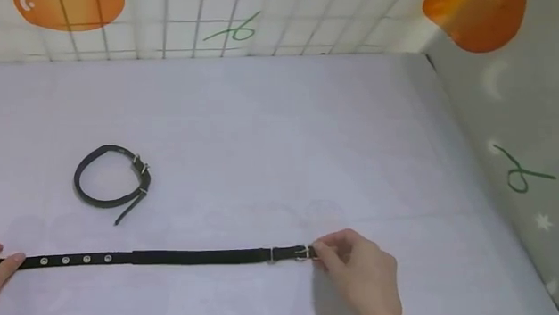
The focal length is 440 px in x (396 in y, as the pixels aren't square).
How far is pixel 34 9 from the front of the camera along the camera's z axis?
0.560 m

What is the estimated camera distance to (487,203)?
748mm

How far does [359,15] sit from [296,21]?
10.3 cm

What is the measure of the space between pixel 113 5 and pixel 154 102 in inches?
7.35

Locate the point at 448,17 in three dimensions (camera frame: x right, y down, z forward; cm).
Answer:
(26.7, -25.2, 75.9)

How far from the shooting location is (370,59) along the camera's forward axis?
84.7 centimetres

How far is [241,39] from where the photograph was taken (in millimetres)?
733

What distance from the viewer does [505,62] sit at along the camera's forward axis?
2.305ft

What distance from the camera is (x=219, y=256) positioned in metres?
0.615

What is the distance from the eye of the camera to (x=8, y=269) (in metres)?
0.519

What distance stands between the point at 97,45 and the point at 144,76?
0.101m

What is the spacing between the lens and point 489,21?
704mm

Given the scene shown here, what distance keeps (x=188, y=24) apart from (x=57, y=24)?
20.9cm

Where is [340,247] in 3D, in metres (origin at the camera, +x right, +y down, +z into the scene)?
(0.074, 0.125, 0.632)

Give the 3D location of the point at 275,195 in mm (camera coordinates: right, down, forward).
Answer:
(-8, 61, 678)

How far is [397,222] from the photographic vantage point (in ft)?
2.311

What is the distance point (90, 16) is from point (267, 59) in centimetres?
33.2
